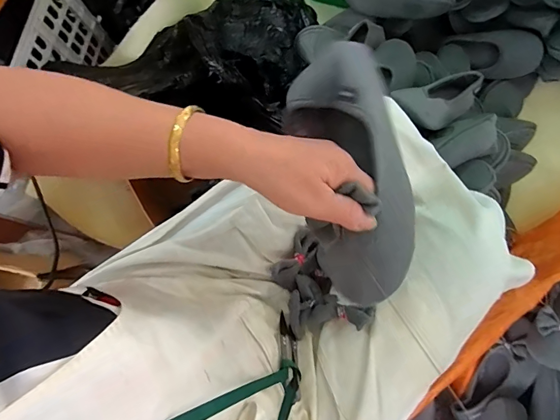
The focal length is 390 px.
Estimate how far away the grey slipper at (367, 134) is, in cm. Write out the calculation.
Opposite edges: (321, 52), (383, 301)
Actual span across the line of sight ~ 22.9 cm
Apparent span = sqrt((383 - 321)**2 + (301 - 52)**2) = 257 px
Distance = focal length * actual span / apparent span = 390 * 22.9 / 257 = 34.8 cm
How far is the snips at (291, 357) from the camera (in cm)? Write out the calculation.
Opposite edges: (283, 312), (296, 402)
Actual span across the line of sight ~ 9.5 cm
Apparent span = sqrt((296 - 283)**2 + (402 - 312)**2) = 91 px
Distance = focal length * actual span / apparent span = 390 * 9.5 / 91 = 40.7 cm
